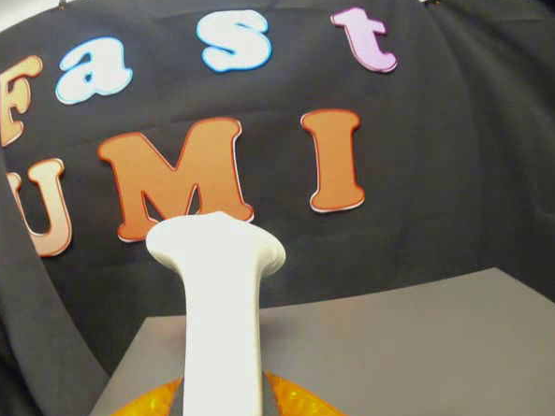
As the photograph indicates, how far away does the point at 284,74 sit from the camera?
820 millimetres

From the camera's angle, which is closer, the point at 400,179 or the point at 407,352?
the point at 407,352

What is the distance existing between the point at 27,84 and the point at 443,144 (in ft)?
4.582

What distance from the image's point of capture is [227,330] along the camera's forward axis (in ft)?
0.387

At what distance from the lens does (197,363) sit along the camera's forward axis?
0.342 feet

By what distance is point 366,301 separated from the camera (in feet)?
1.233

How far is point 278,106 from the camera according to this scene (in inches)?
32.61

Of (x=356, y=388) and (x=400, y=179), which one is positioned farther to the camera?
(x=400, y=179)

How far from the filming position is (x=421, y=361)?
240 mm

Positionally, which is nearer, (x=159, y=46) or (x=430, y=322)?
(x=430, y=322)

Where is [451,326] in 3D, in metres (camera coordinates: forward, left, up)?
(0.289, -0.210, -0.143)

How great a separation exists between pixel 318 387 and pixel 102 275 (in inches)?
32.57

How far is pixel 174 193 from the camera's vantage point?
816 mm

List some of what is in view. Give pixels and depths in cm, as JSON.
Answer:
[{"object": "grey table", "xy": [440, 354], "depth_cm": 24.5}, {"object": "white plastic garment steamer", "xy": [220, 345], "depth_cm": 11.1}]

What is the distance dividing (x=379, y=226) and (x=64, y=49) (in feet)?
3.985

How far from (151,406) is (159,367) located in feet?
0.707

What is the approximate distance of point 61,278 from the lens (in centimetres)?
78.8

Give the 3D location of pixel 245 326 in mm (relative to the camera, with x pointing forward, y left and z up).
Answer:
(122, 13, -58)
